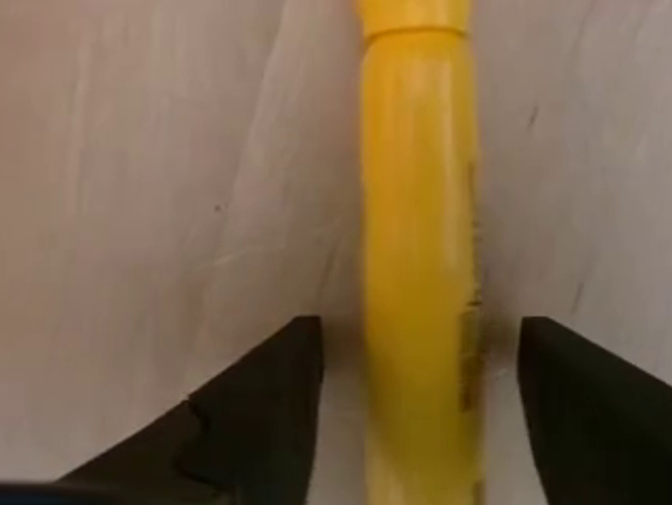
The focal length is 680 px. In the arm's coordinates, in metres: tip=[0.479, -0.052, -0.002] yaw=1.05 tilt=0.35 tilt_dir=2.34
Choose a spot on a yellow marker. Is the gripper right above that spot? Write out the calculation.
Yellow marker: at (419, 225)
Going straight down, the gripper lands at: (398, 349)
Gap right in the picture ≈ -0.001 m
Gap up in the picture ≈ 0.020 m
Picture right, in the arm's axes = (cos(yaw), sin(yaw)) = (cos(1.05), sin(1.05)) = (0.498, 0.867)
Picture up, in the arm's axes = (-sin(yaw), cos(yaw)) = (-0.867, 0.498)
Move = gap right * picture right + gap up * picture up = -0.001 * (0.498, 0.867) + 0.020 * (-0.867, 0.498) = (-0.018, 0.009) m
Goal = tip + move = (0.479, -0.052) + (-0.018, 0.009) = (0.461, -0.043) m
Length of the move = sqrt((-0.018)^2 + 0.009^2) = 0.02012 m
Lined up (within 0.02 m)? 0.02012 >= 0.02, so no
